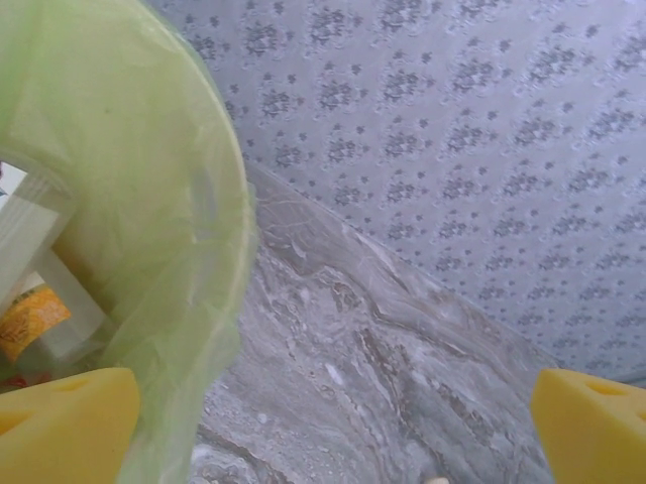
Q1. please estimate depth for the spot at pixel (120, 264)
No need to be exact. Reply in plain English.
A1. Along the camera's viewing axis, the spot at pixel (120, 264) is 280 millimeters out.

Q2. Give me the range from the camera to the spot at pixel (491, 28). No need to be exact. Reply in plain English.
A2. The spot at pixel (491, 28) appears at a camera distance of 440 millimeters.

Q3. Give me the direct distance from the spot at pixel (98, 208) to the spot at pixel (498, 214). No need to be exact. Reply in plain English.
A3. The distance of the spot at pixel (98, 208) from the spot at pixel (498, 214) is about 552 millimeters.

Q4. What's the distance to the spot at pixel (98, 208) from the camera position? No need to be exact. Reply in plain English.
A4. Looking through the camera, the spot at pixel (98, 208) is about 267 millimeters away.

Q5. How much farther off is the spot at pixel (366, 129) than the spot at pixel (127, 118)? No need to be exact. Reply in plain English.
A5. Depth-wise, the spot at pixel (366, 129) exceeds the spot at pixel (127, 118) by 341 millimeters.

